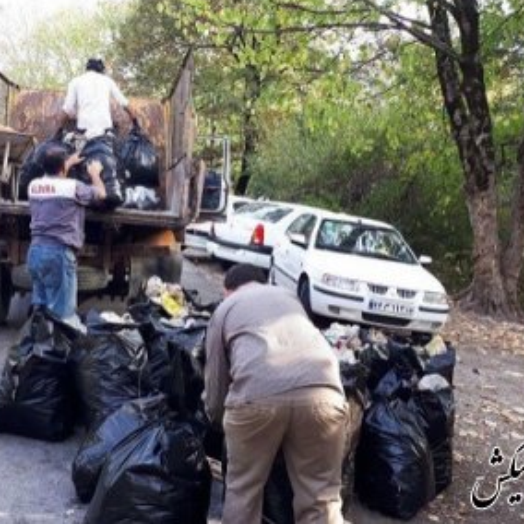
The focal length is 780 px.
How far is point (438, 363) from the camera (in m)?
4.707
